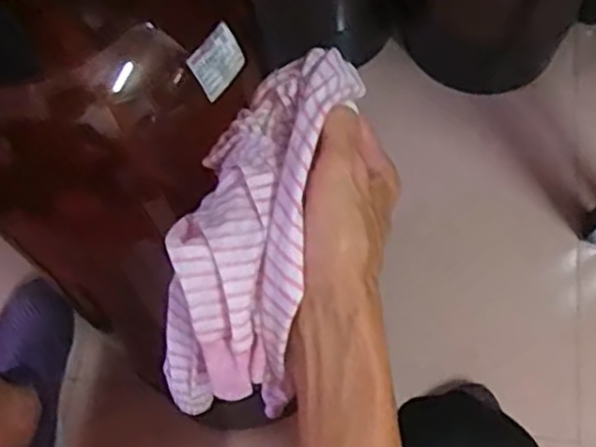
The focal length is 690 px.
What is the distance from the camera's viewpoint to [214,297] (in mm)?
346

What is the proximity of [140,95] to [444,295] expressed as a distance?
1.788 ft

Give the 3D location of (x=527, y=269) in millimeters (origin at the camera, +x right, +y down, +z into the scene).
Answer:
(280, 56, 838)

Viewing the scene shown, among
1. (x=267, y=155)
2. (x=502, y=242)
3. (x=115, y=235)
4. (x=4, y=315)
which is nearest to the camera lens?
(x=267, y=155)

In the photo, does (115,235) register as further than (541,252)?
No

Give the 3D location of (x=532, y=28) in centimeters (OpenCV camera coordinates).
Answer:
(28.9, -24.0, 84.3)

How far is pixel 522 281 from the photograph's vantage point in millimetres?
835

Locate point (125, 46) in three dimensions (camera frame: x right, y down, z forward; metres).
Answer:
(-0.097, -0.099, 0.393)

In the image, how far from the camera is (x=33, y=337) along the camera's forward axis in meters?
0.77

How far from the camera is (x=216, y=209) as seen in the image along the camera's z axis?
360 mm

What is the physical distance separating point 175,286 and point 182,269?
0.05 m

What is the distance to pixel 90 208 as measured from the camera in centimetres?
50.4

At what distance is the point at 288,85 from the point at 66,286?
0.994 ft

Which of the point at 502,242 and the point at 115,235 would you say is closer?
the point at 115,235

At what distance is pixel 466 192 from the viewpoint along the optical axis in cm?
87.2

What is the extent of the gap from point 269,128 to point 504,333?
54.4cm

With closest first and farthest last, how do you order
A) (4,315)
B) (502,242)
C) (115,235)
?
1. (115,235)
2. (4,315)
3. (502,242)

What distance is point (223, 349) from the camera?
355mm

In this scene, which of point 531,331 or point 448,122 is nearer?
point 531,331

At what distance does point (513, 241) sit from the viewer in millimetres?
849

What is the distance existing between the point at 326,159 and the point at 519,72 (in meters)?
0.64

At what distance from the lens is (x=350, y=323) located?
321mm

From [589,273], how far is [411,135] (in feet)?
0.96
